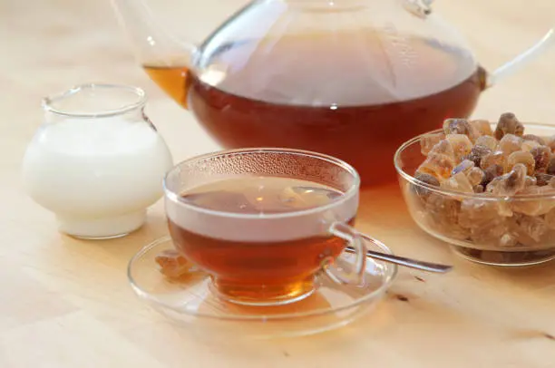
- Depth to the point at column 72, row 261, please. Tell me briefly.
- The point at column 72, row 261 appears at a camera distance of 79.6cm.
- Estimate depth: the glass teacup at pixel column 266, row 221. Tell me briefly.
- The range from the camera to the glass teacup at pixel column 266, row 221 is 69.0cm.
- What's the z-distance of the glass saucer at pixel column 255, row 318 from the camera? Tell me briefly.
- The distance from the camera to the glass saucer at pixel column 255, row 318 is 67.6cm.
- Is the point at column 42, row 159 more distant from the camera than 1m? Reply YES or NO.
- NO
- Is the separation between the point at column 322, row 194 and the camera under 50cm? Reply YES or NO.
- NO
